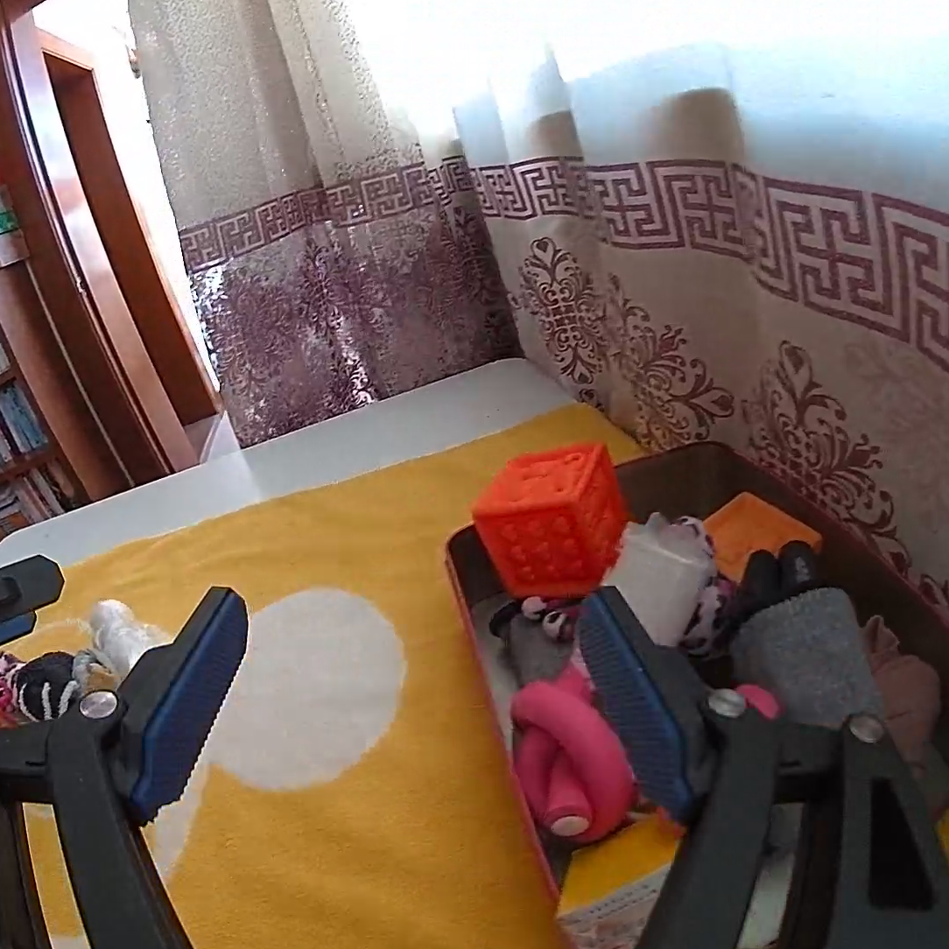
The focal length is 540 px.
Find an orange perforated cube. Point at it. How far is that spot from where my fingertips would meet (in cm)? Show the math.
Where the fingertips would meet: pixel (415, 600), depth ≈ 12.9 cm
Orange perforated cube: pixel (551, 519), depth ≈ 22.2 cm
Forward = object depth − fingertip depth = 22.2 − 12.9 = 9.3 cm
Right of the fingertips ≈ 5.8 cm
Down from the fingertips ≈ -0.8 cm
Straight-line distance = √(forward² + right² + down²) = √(9.3² + 5.8² + (-0.8)²) = 11.0 cm
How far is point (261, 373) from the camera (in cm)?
62.1
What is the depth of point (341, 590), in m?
0.355
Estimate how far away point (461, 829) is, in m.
0.189
